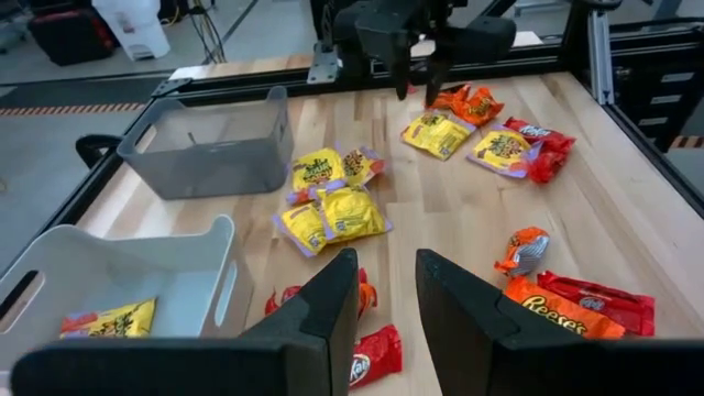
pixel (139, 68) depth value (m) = 3.077
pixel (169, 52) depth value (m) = 3.280
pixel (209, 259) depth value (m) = 0.362
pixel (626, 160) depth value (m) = 0.426
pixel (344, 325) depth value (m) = 0.072
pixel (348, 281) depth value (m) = 0.082
